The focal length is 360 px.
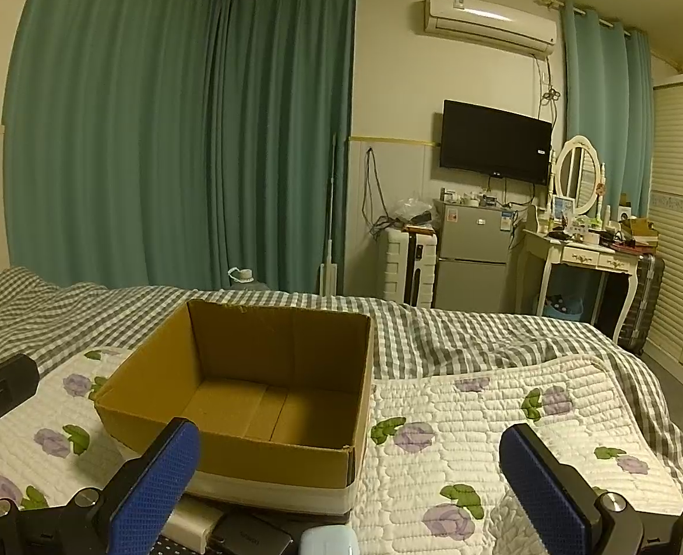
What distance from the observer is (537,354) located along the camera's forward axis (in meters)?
0.456

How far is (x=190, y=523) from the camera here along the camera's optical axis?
0.236 m

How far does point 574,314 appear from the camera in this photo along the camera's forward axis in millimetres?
1969

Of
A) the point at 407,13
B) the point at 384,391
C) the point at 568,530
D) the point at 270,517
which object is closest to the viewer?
the point at 568,530

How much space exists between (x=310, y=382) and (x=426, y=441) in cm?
15.9

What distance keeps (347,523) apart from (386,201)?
2.052 meters

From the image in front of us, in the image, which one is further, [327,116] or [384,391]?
[327,116]

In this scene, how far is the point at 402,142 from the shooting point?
2.085 meters

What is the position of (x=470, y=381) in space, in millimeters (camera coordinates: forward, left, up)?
(435, -167, -132)

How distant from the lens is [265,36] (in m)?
1.949

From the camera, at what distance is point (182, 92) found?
5.951 feet

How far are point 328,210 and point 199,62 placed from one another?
1338mm

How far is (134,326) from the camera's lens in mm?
556

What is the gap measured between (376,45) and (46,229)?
6.649 feet

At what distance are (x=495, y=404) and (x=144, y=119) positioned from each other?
1.875 m

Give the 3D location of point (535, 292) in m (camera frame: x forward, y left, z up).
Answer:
(2.010, -1.194, -0.067)

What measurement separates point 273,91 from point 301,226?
2.947 ft

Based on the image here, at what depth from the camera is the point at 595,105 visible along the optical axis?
185.1cm

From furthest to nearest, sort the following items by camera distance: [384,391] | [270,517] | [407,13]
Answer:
[407,13], [384,391], [270,517]

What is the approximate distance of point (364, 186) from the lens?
2.182 meters

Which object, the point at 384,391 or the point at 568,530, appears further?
the point at 384,391

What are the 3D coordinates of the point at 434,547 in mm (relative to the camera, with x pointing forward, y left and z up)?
(238, -79, -228)

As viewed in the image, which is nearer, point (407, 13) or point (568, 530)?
point (568, 530)
